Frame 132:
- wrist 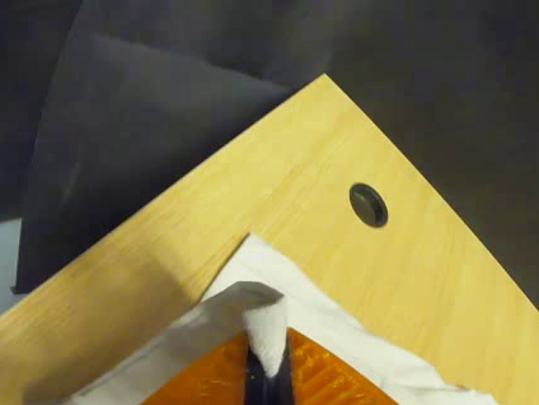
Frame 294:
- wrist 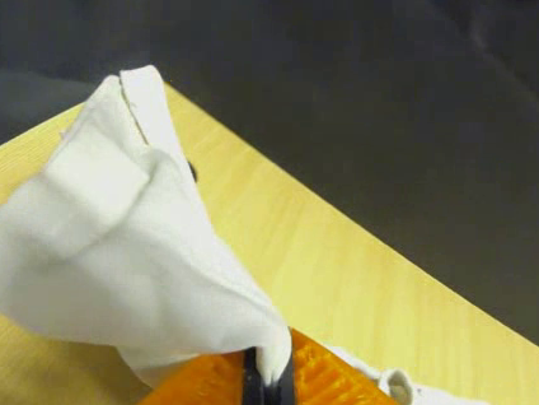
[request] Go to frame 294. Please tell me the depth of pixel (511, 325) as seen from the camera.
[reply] Around 26.2 in.
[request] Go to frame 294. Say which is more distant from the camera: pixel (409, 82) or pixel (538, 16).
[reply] Pixel (409, 82).
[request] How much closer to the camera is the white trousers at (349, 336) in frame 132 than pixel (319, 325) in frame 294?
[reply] 5.6 in.
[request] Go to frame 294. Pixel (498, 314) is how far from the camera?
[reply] Around 25.7 in.
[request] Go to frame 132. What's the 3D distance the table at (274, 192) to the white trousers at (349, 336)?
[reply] Around 6.2 in.
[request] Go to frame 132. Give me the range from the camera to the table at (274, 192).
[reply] Around 14.3 in.
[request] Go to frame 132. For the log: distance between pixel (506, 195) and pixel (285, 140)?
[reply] Around 12.4 in.
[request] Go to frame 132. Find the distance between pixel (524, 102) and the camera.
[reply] Around 15.0 in.
